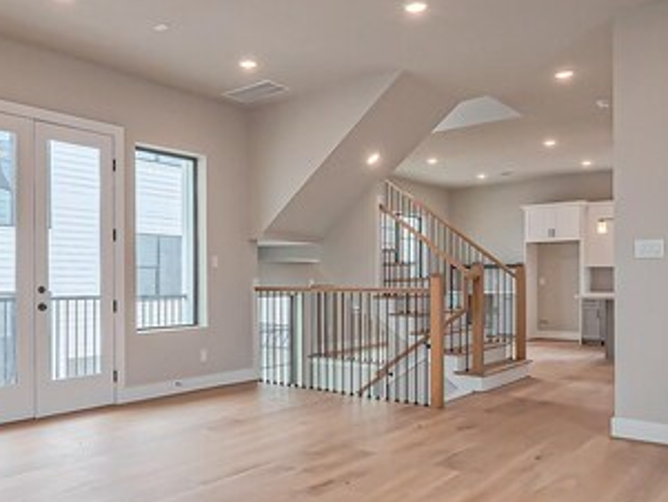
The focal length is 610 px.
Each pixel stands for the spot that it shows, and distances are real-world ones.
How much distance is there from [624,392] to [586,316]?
21.6 ft

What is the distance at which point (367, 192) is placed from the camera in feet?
25.7

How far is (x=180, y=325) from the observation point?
5999 millimetres

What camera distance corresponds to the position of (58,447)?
3.77 meters

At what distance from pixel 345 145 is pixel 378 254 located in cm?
204

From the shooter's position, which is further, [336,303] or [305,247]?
[305,247]

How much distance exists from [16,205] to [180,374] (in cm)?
234

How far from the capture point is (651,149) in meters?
4.74

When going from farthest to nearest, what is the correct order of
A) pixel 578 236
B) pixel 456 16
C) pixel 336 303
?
pixel 578 236 > pixel 336 303 > pixel 456 16

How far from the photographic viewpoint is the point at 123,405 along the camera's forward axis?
16.9 feet

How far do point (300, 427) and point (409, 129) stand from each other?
3.69m

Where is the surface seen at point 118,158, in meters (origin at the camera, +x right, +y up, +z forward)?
(-1.98, 0.84, 5.29)

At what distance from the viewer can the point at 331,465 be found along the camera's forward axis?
3.71 meters

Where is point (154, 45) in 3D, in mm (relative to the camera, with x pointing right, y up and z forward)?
(-1488, 1673, 4823)

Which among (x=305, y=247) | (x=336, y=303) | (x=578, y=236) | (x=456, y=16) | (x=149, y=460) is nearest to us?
(x=149, y=460)

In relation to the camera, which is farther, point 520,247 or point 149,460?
point 520,247

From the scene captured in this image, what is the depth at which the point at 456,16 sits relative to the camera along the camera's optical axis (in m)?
4.73

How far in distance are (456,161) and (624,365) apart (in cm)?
602

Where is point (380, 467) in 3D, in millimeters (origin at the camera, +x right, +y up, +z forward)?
(250, -1309, 3716)

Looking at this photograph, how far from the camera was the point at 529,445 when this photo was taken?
4430mm

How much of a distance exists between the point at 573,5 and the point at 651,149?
44.8 inches

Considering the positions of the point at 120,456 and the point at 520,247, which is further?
the point at 520,247

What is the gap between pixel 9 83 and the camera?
4466 mm
